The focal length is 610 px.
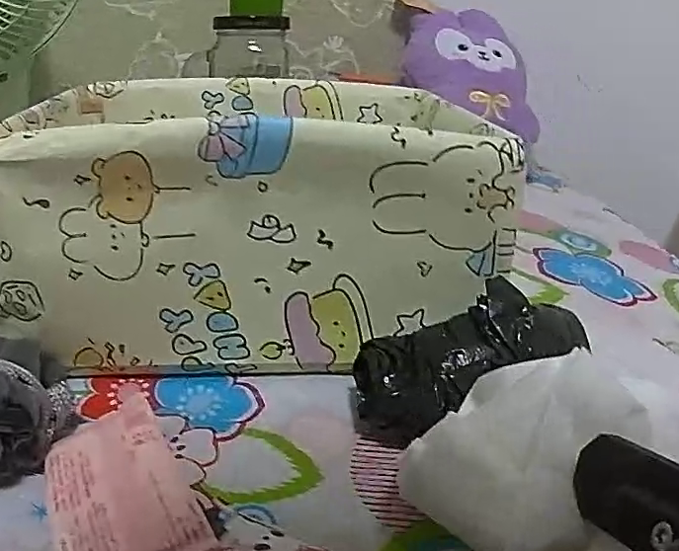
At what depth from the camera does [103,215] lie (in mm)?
189

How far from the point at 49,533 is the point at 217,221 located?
4.34 inches

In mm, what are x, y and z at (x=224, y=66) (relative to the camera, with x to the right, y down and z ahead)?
(-104, -201, 543)

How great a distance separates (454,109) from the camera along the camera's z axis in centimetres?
27.5

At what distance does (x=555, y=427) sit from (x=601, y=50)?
0.75m

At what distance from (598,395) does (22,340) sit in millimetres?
180

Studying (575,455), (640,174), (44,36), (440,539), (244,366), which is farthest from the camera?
(640,174)

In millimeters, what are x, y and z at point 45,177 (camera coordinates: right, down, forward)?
(-92, -36, 179)

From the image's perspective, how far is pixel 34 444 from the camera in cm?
16.3

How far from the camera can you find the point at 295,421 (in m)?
0.20

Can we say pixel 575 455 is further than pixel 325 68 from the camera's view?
No

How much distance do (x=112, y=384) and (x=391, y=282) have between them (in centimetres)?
11.0

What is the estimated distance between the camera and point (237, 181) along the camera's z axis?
19.3cm

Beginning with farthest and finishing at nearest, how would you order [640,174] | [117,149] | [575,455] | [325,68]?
[640,174], [325,68], [117,149], [575,455]

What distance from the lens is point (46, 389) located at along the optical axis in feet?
0.59

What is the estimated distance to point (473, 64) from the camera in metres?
0.60

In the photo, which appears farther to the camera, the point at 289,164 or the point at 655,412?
the point at 289,164

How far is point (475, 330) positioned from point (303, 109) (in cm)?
18.0

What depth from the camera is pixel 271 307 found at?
21.3cm

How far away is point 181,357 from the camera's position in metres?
0.22

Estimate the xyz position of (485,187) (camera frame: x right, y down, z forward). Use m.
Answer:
(0.049, -0.031, 0.203)

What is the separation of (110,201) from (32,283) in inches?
1.60

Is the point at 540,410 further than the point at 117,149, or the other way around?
the point at 117,149
